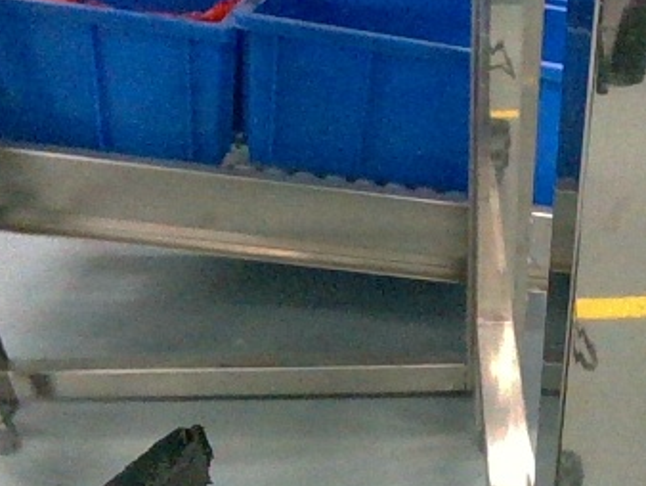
Say the depth of the spot at (302, 75). (in m) Just the number.
Answer:
0.858
How far are the spot at (505, 397) and the spot at (302, 75) from each other, in m? Just the number.
Answer:
0.414
Would the spot at (505, 397) be more than 2 metres from the camera in this shot? True or false?
Answer:
false
Need to know if the spot at (555, 358) is further from the camera than the spot at (215, 81). True or false?
Answer:
false
Less than 0.37 metres between the lens and the spot at (278, 41)? True or false?
Answer:
false
What's the camera's distance to the spot at (193, 129), in m? Just the number.
Answer:
0.905
